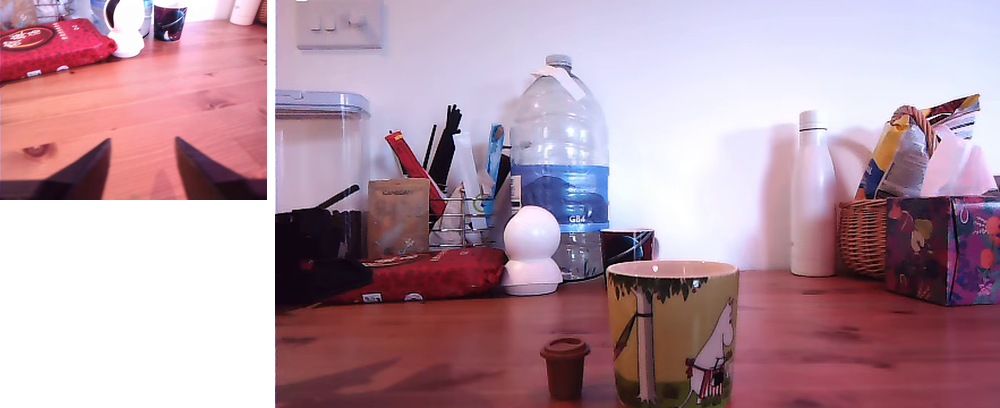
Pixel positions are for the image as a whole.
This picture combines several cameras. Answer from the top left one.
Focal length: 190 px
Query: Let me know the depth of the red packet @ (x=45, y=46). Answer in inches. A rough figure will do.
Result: about 13 inches
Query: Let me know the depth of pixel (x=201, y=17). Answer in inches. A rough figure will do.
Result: about 25 inches
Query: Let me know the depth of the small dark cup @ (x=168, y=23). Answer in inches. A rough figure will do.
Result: about 18 inches
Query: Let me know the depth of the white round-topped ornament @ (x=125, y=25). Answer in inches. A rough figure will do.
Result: about 14 inches
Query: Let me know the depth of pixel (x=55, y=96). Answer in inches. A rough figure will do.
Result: about 12 inches
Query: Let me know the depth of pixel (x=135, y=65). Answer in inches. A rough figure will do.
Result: about 15 inches
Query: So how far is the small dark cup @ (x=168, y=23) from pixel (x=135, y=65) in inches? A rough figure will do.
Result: about 6 inches
